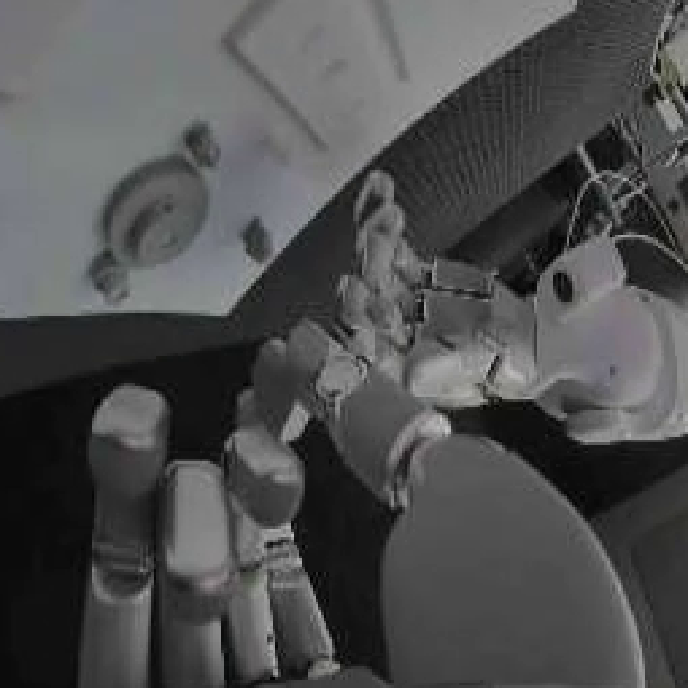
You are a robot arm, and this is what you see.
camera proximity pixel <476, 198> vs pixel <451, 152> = pixel <451, 152>
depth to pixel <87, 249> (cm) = 17.6
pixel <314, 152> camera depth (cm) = 24.9
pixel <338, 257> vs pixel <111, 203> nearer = pixel <111, 203>
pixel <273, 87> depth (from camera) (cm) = 17.4
